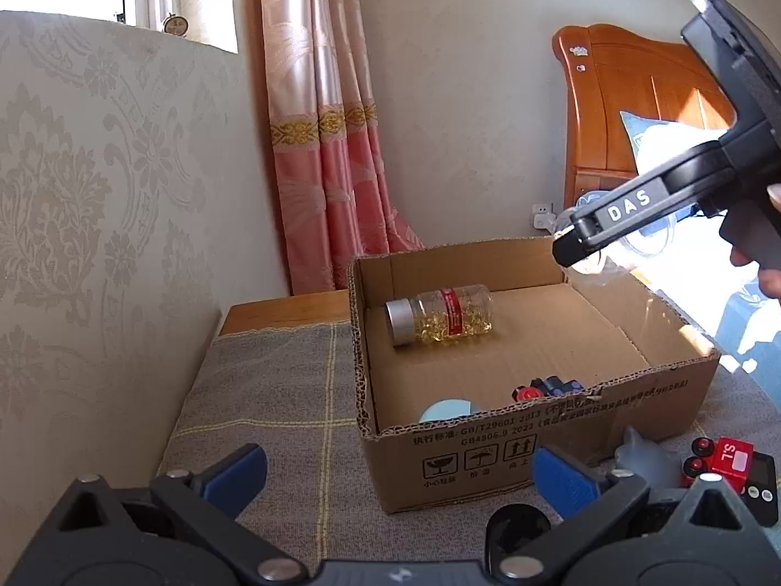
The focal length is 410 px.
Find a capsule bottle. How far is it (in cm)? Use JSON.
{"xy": [444, 314], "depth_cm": 35.0}
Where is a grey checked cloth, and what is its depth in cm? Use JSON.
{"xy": [273, 399], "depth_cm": 34.2}
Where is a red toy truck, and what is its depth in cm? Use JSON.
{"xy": [728, 460], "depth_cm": 20.8}
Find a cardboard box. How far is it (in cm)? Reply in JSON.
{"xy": [516, 438], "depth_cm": 22.6}
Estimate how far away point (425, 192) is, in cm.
138.7
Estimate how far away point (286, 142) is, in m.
0.744
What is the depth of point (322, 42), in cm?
63.6
